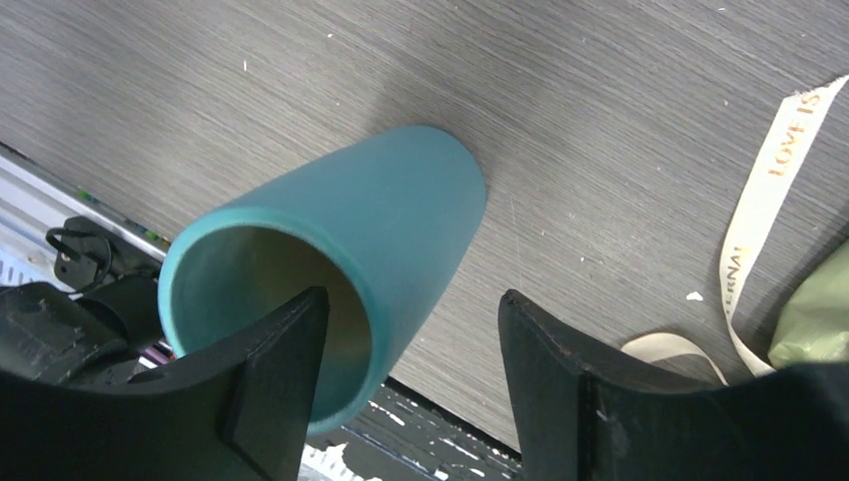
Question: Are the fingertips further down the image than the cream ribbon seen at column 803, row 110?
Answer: yes

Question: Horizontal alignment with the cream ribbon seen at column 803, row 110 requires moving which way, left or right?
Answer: right

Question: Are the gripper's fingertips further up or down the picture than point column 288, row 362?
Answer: up

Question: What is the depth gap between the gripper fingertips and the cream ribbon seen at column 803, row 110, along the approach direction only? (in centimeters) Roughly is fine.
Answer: 15

